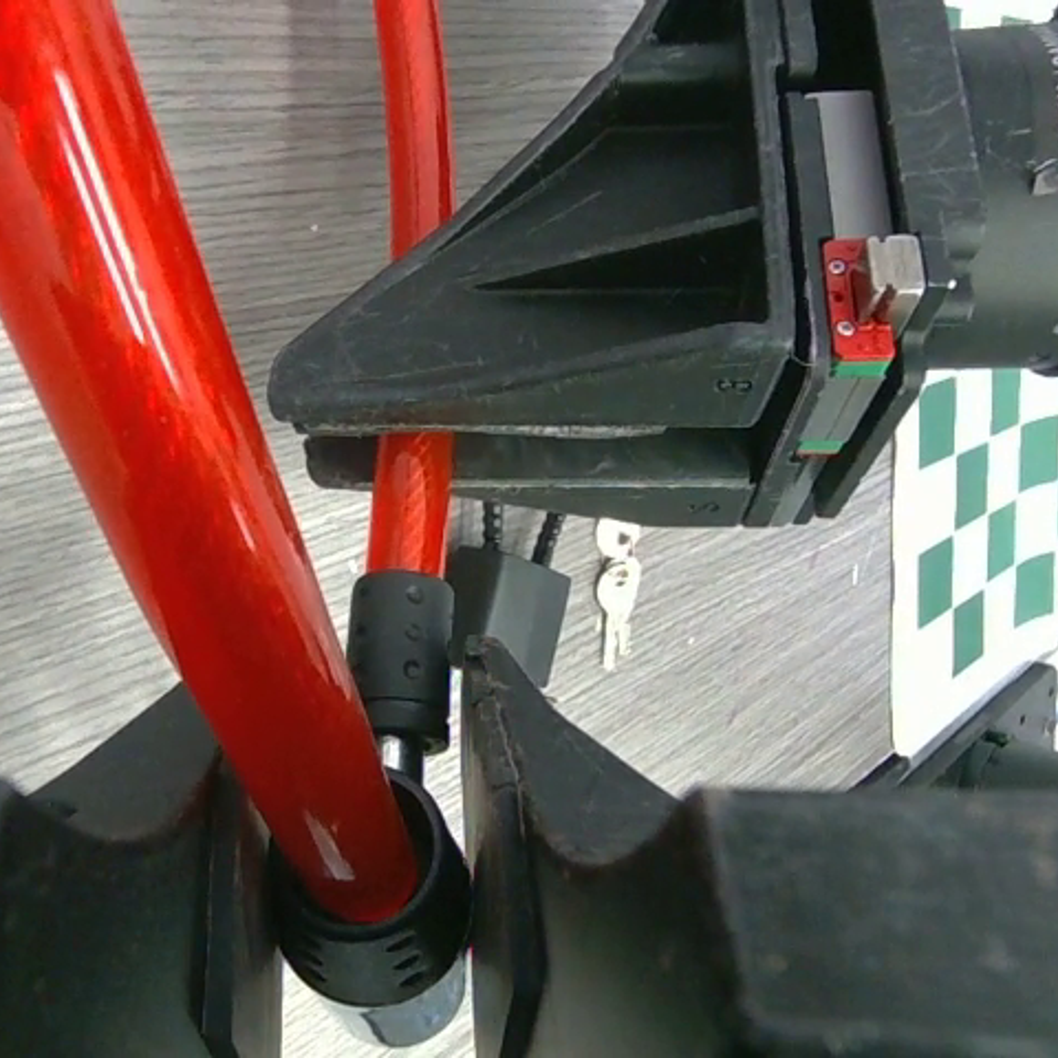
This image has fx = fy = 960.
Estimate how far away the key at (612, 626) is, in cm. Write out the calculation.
Real size ≈ 3.4 cm
Edges: (607, 668), (620, 561)
Size in pixels = √((620 - 607)² + (668 - 561)²) = 108 px
Distance from the camera = focal length × real size / size in pixels = 960 × 3.4 / 108 = 30.2 cm
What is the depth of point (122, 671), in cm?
19.8
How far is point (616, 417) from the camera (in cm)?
14.5
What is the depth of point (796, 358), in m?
0.13
